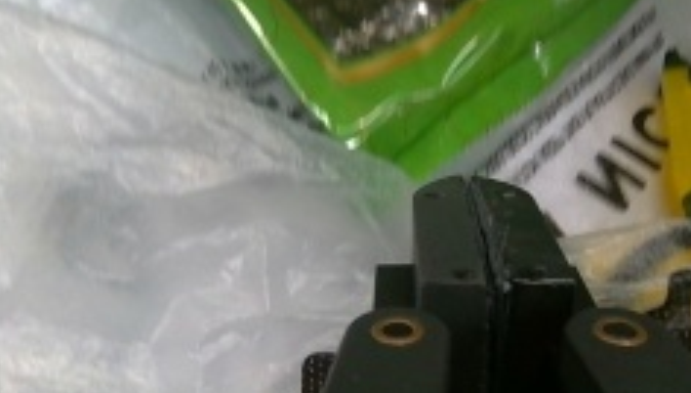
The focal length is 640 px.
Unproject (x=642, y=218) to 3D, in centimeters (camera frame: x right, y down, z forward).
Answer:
(7.2, 0.5, 14.8)

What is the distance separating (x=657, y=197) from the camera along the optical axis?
0.151 m

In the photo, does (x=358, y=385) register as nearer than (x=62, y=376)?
Yes

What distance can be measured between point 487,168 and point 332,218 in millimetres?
39

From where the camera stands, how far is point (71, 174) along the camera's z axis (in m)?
0.128

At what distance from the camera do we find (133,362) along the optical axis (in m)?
0.118

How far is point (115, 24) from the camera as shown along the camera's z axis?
0.146m

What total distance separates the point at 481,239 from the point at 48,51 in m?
0.099

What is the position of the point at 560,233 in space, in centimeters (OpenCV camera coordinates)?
(5.0, 0.8, 14.3)

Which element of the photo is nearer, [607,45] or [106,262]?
[106,262]

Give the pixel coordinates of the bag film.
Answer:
[1, 236]

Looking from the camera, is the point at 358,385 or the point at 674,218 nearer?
the point at 358,385

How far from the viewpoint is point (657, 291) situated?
0.107 metres

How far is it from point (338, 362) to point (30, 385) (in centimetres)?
7.2

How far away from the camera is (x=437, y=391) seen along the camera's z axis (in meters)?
0.064

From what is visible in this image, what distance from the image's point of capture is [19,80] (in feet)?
0.438

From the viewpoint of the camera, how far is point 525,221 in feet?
0.308

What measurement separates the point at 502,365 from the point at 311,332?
0.048 meters
